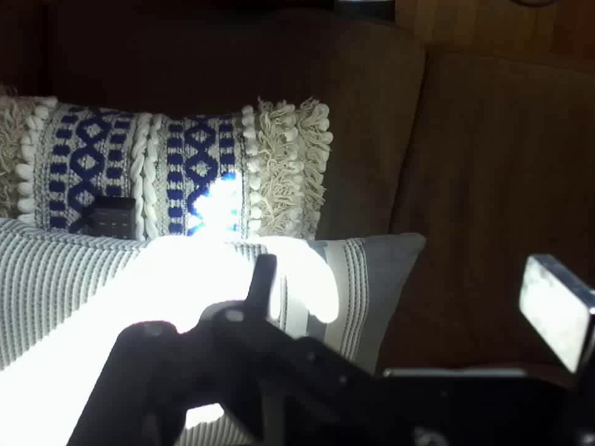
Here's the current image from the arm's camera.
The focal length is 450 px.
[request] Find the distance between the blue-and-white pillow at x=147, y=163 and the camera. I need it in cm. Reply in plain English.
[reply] The estimated depth of the blue-and-white pillow at x=147, y=163 from the camera is 56 centimeters.
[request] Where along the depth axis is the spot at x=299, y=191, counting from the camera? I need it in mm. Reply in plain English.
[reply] The camera is separated from the spot at x=299, y=191 by 600 millimeters.
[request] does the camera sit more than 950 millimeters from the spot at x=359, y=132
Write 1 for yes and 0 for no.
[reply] 0
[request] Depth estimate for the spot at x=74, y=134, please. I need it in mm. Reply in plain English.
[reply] The estimated depth of the spot at x=74, y=134 from the camera is 571 millimeters.
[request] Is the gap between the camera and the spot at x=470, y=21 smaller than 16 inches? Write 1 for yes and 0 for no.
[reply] 0
